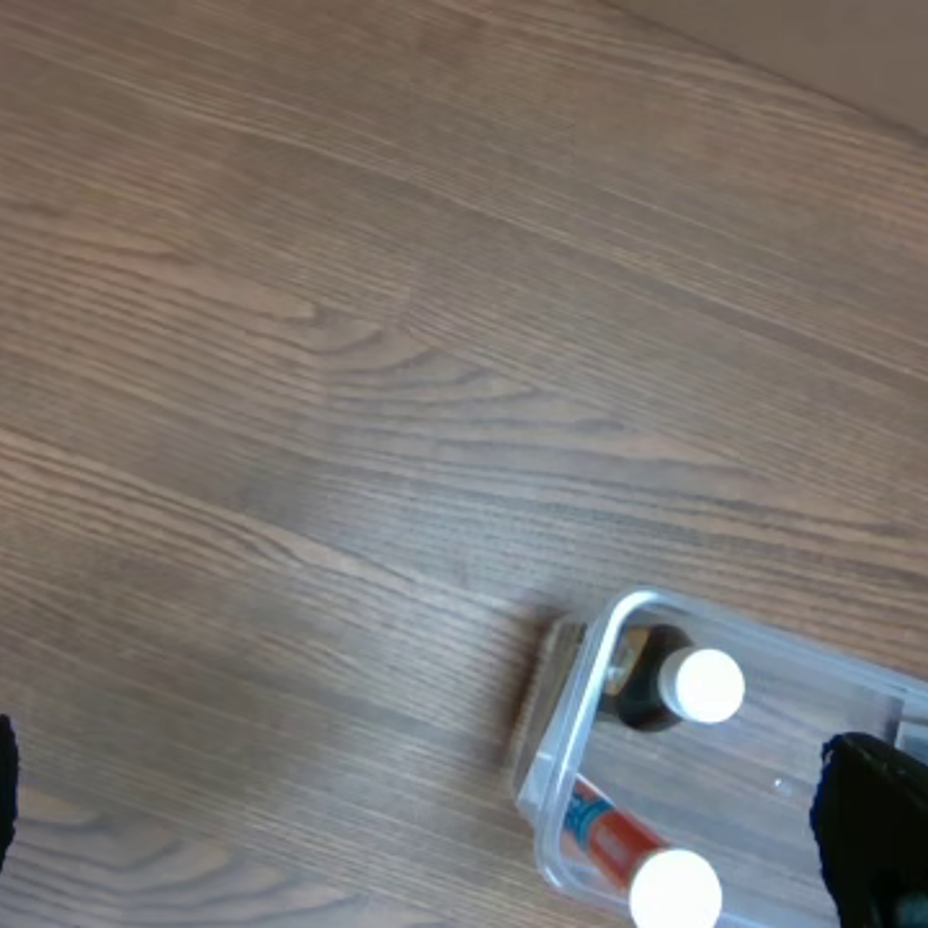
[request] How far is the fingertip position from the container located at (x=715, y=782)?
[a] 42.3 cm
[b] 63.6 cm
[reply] [a]
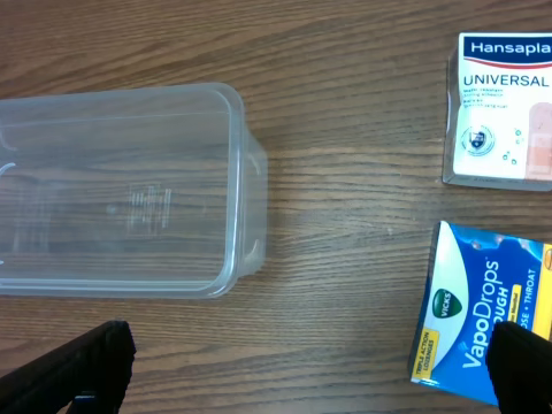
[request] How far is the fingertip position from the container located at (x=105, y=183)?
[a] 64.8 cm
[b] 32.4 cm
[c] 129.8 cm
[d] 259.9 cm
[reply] [b]
